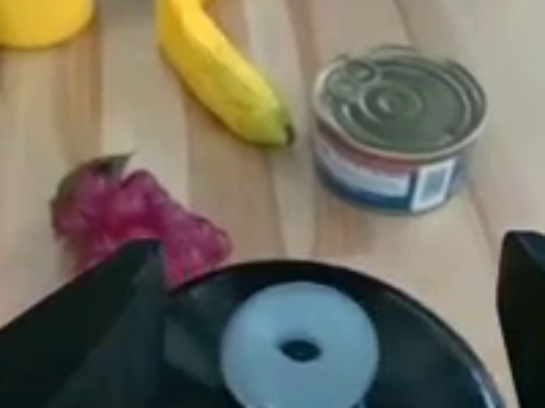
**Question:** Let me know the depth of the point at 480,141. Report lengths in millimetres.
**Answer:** about 480 mm

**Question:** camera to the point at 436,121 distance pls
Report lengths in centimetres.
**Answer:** about 42.5 cm

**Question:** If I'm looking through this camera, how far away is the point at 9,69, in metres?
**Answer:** about 0.508 m

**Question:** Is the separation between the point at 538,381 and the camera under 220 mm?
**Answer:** yes

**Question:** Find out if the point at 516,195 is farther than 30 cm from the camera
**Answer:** yes

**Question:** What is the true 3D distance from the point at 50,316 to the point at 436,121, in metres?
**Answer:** about 0.358 m

